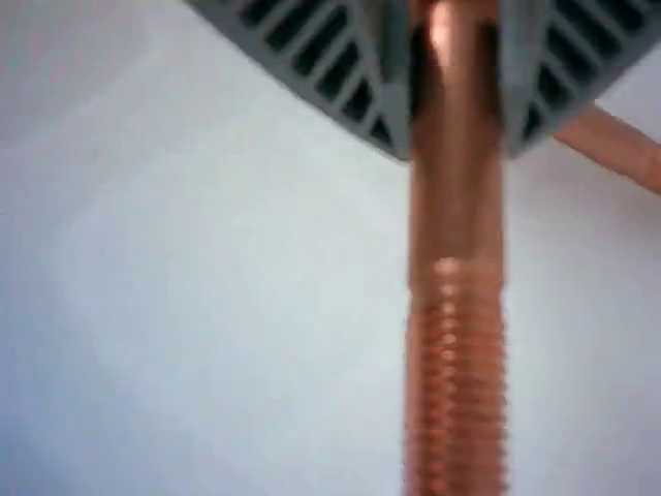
> From where the camera stands, is pixel (193, 53) or pixel (212, 276) closer? Reply in plain English.
Measured from the camera, the closer of pixel (193, 53) and pixel (212, 276) is pixel (193, 53).
> From where this photo was taken, how far away is pixel (331, 464)? Reply in plain English.
From where the picture was taken, pixel (331, 464) is about 24.8 centimeters away.
> Is pixel (31, 29) more than 13 centimeters from where the picture was taken? (Y/N)
Y
> How far off is pixel (527, 206) from whoever took this picture? Reply in plain English.
Pixel (527, 206) lies at roughly 18.4 centimeters from the camera.
> Range to pixel (535, 215)? Reply in plain English.
Looking through the camera, pixel (535, 215) is about 18.4 centimeters away.
